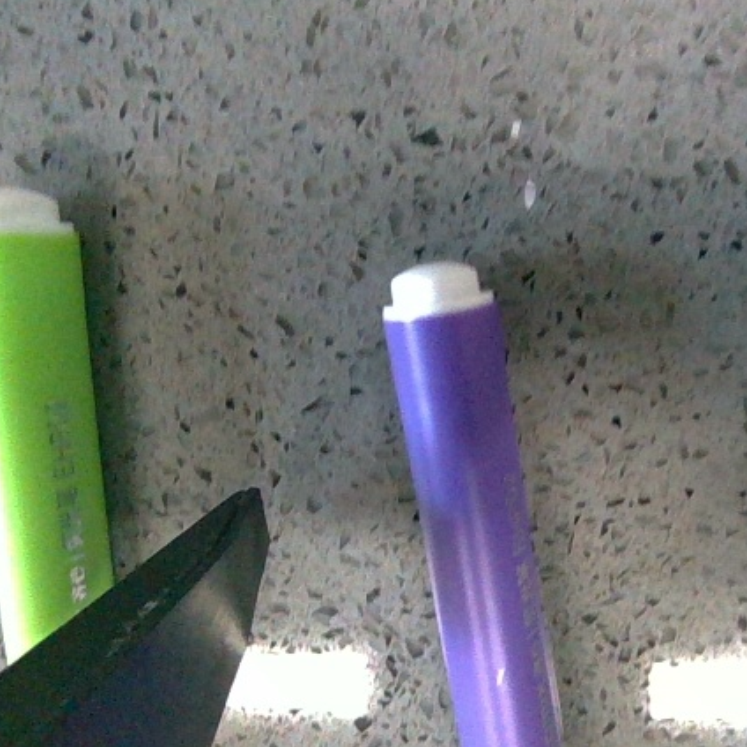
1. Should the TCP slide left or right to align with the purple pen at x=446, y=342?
Left
